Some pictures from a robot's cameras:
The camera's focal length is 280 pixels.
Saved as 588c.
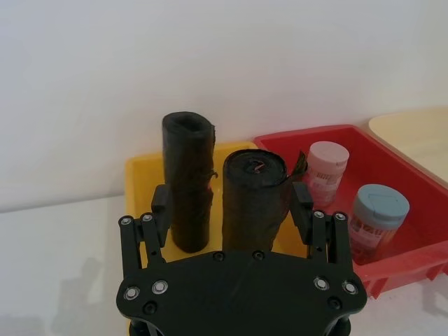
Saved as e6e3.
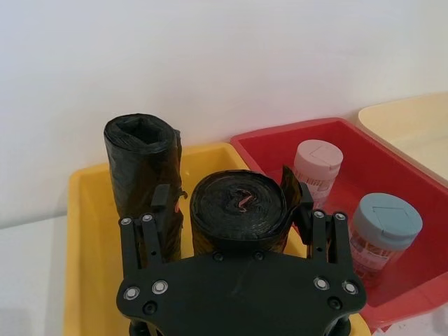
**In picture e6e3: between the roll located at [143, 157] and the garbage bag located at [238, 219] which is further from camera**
the roll

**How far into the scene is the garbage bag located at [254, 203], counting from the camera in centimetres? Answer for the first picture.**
It's about 19.3 centimetres away.

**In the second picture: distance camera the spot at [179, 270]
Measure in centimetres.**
Around 12.3 centimetres.

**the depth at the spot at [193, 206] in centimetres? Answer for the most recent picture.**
Approximately 15.0 centimetres.

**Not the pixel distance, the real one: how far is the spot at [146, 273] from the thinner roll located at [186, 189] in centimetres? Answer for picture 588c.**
The distance is about 15.5 centimetres.

